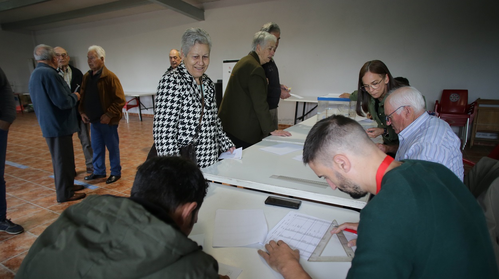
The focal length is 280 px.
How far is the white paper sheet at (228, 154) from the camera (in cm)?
198.1
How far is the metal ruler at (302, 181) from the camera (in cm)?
151.4
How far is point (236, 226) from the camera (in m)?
1.125
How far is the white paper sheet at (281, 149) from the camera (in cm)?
218.0
